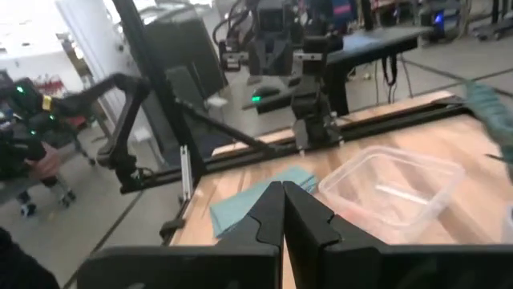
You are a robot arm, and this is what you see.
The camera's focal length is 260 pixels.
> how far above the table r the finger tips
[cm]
The tips are 29.1cm up.
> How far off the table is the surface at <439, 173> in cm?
Its height is 4.7cm.
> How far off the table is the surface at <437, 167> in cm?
Its height is 5.8cm.
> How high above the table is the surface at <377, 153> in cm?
It's 5.9cm up.
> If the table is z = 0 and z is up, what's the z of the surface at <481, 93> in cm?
It's 20.7cm up.
